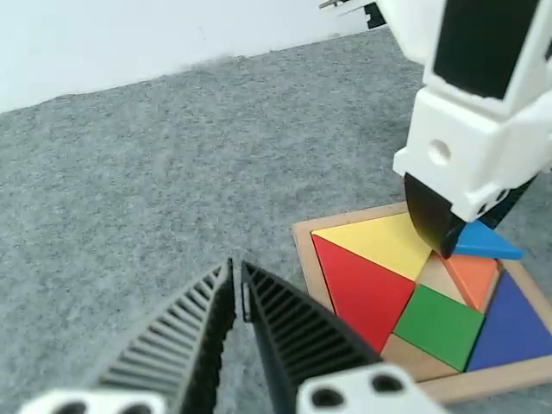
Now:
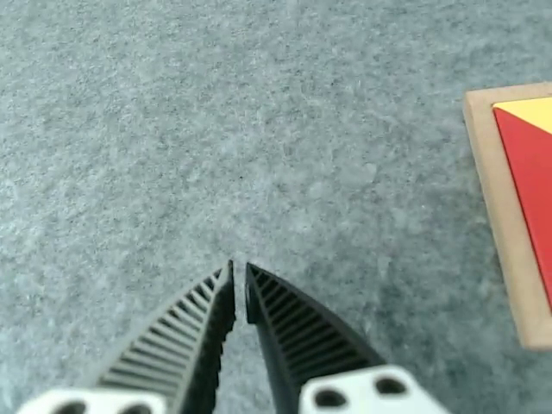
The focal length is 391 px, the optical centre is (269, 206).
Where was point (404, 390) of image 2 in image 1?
on the gripper
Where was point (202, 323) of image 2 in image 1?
on the gripper
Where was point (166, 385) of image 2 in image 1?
on the gripper
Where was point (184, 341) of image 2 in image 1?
on the gripper
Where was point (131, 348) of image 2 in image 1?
on the gripper
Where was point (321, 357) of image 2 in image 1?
on the gripper
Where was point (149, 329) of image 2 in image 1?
on the gripper
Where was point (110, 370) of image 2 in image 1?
on the gripper
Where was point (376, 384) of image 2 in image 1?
on the gripper
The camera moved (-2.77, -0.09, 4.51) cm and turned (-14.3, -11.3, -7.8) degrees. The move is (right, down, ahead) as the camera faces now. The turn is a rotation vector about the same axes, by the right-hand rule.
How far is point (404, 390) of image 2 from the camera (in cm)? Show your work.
In image 1: it moves with the camera, so can't triangulate
Estimated depth ≈ 7.2 cm
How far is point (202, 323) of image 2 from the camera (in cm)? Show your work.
In image 1: it moves with the camera, so can't triangulate
Estimated depth ≈ 9.7 cm
